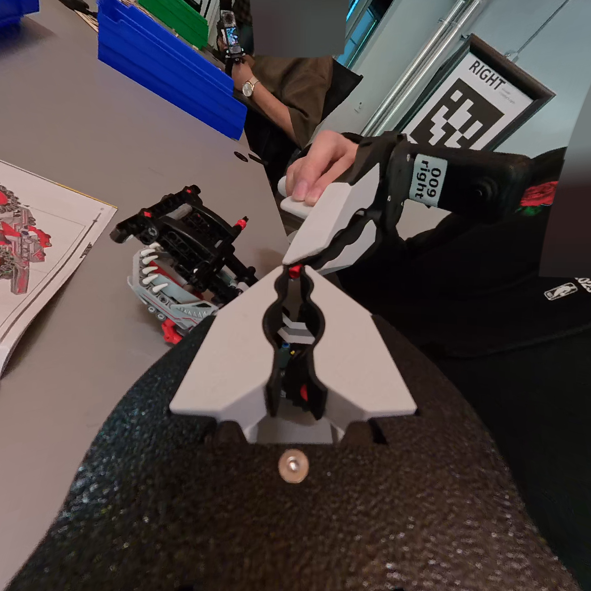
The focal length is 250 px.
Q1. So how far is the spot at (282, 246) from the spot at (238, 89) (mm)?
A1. Straight line: 874 millimetres.

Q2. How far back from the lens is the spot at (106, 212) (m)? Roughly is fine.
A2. Roughly 0.25 metres.

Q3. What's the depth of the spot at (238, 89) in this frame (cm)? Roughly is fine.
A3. Close to 93 centimetres.

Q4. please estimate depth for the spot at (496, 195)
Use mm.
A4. It's 176 millimetres away.

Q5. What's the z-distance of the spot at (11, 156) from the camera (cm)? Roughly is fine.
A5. 23 centimetres, roughly.

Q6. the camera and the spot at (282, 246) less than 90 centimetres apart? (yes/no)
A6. Yes

